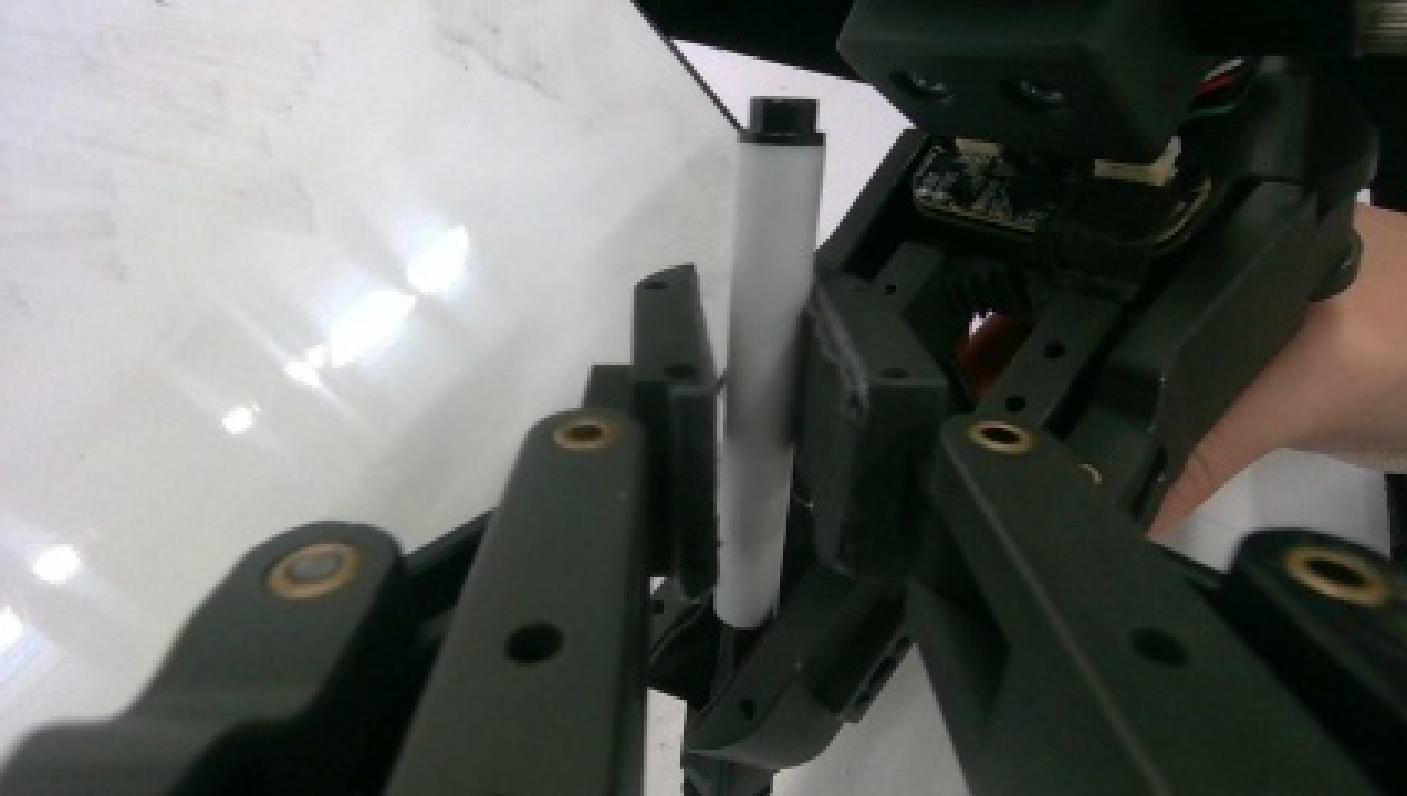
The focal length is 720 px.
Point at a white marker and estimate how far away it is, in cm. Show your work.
Pixel: (764, 379)
Edges: (751, 626), (785, 96)
Size in the image = √((785 - 751)² + (626 - 96)²) = 531 px
True size ≈ 7.7 cm
Distance from the camera = focal length · true size / size in the image = 720 · 7.7 / 531 = 10.4 cm
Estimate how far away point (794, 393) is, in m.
0.10
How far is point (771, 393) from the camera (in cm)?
10.0
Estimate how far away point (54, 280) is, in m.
0.15
